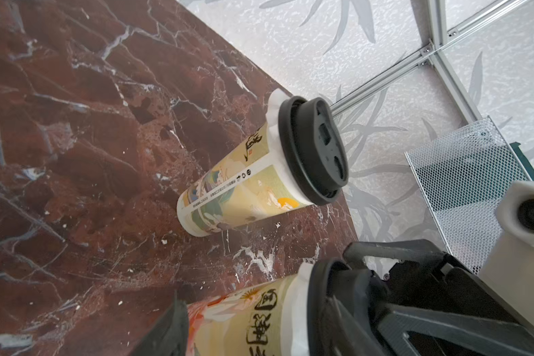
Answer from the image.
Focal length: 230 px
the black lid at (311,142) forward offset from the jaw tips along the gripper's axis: 9.4 cm.
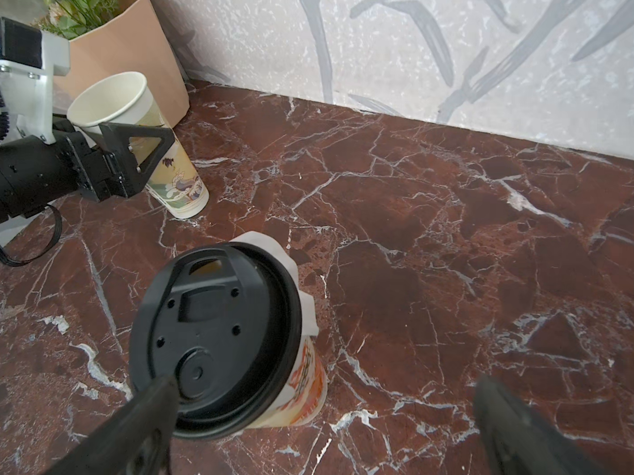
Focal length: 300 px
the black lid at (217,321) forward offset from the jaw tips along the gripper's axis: 4.3 cm.
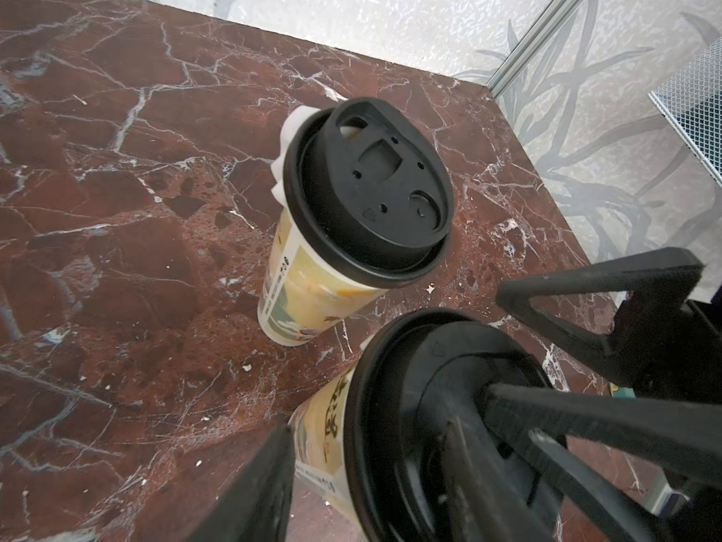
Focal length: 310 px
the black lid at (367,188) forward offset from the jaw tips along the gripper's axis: 6.7 cm.
